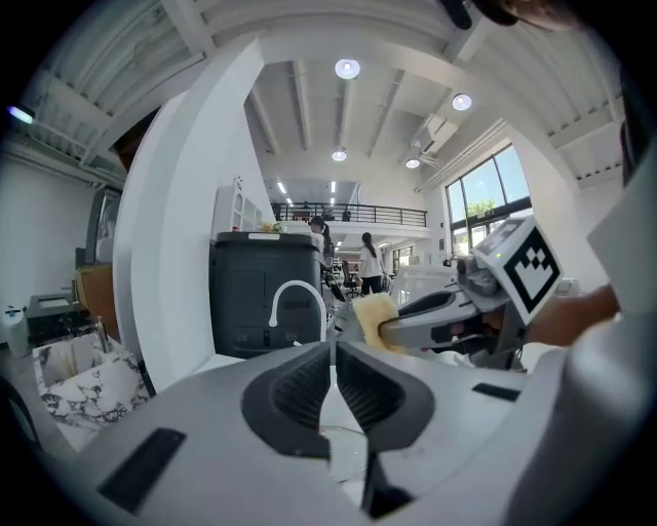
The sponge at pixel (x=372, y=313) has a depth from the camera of 0.16 meters.
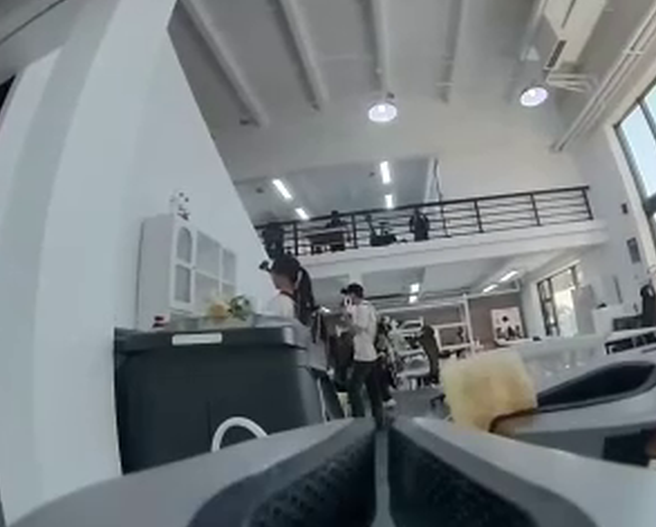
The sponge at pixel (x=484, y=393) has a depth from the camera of 0.15 meters.
